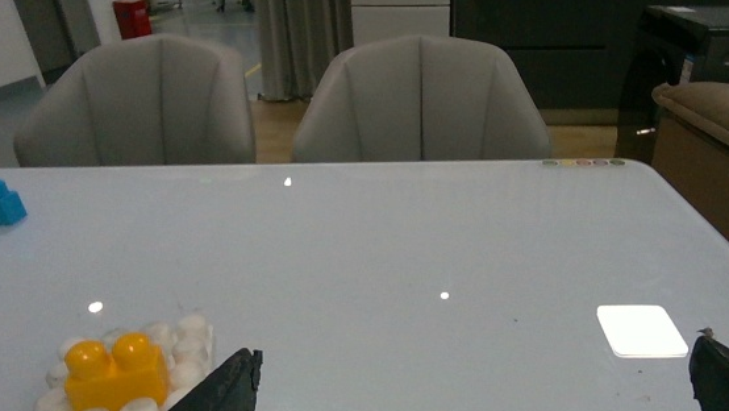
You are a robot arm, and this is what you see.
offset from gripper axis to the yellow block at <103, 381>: Left: 22.9 centimeters, down: 20.7 centimeters
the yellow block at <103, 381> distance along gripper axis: 19.4 centimeters
